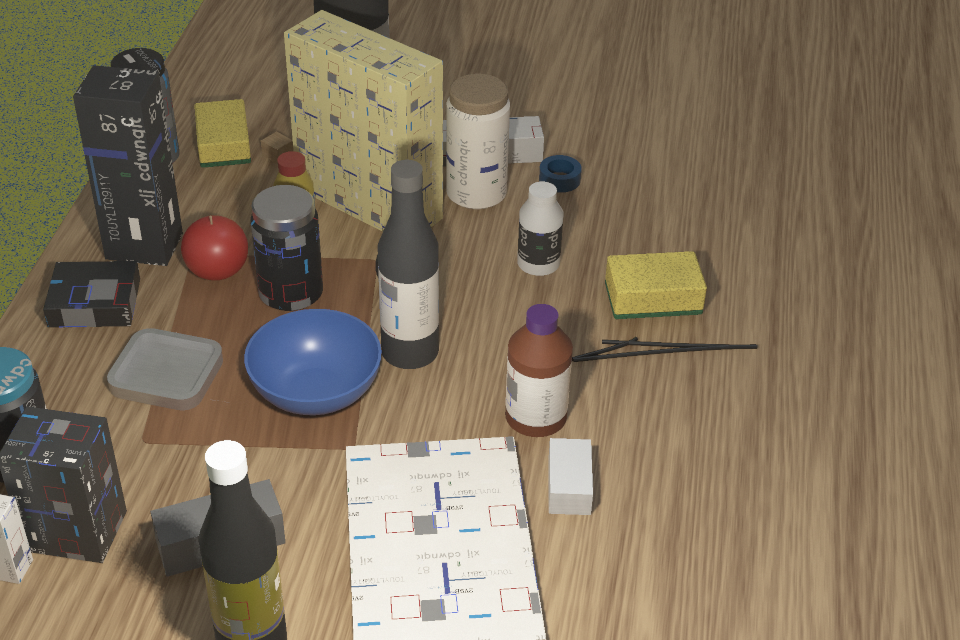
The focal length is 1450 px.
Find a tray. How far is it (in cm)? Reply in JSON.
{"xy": [165, 369], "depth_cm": 148.1}
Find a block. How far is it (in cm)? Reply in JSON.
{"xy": [570, 476], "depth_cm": 134.8}
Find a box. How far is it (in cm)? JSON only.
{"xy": [64, 483], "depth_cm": 123.2}
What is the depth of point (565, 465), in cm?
135.9
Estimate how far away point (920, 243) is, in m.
1.664
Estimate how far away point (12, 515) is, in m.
1.244
